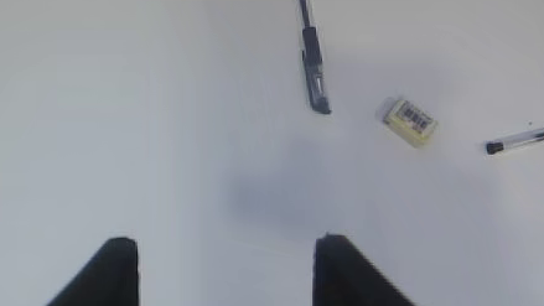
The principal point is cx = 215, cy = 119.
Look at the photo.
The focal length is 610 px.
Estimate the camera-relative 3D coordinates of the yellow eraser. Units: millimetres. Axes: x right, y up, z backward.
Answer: (137, -3, -426)
